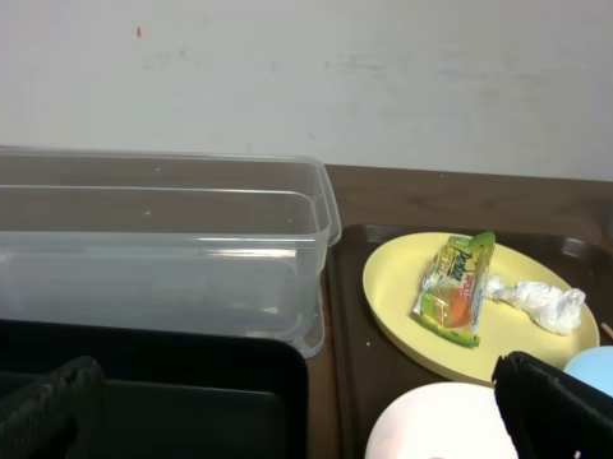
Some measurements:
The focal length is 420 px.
> Distance of the spot at pixel x=276, y=291 from the lens, in millimeters? No need to be exact. Leave out the unit.
287
> Tell me how far into the scene the spot at pixel x=322, y=305 sits, measured from the camera. Use millimeters. No need to be exact. Leave out the unit.
353
> Give the depth of the spot at pixel x=506, y=177 relative to the camera. Use millimeters. No need to be exact. Leave out the unit.
628
> What distance separates the spot at pixel x=374, y=313 from the camera, in millimeters? No need to be exact. Leave out the unit.
331
> Quick one: depth of the spot at pixel x=83, y=278, in millimeters? No need to be exact. Leave out the unit.
271
